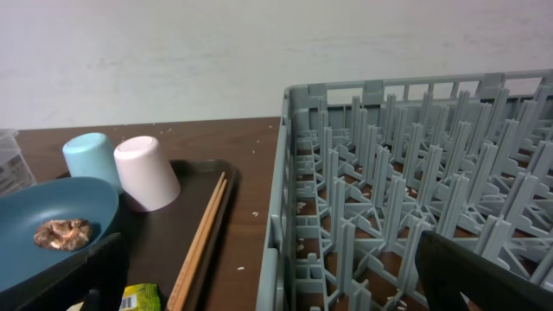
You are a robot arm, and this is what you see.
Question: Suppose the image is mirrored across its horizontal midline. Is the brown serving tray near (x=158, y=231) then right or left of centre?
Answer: Left.

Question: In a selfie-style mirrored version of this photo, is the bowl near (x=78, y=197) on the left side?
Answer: No.

